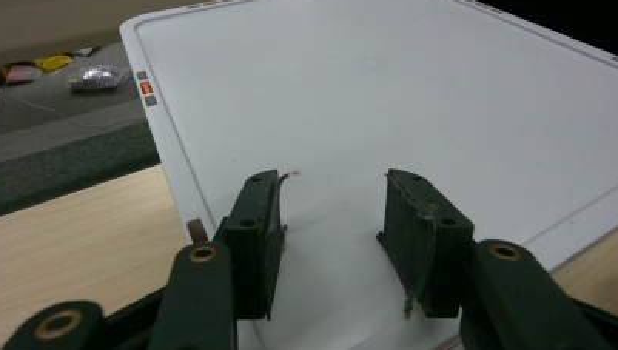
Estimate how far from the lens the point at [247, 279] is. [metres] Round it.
0.07

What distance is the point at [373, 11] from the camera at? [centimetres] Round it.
24

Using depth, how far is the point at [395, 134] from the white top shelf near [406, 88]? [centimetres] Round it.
4

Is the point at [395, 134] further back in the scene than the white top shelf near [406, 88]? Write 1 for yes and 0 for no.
0

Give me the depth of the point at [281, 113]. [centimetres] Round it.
16

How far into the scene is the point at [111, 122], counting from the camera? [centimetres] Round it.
142

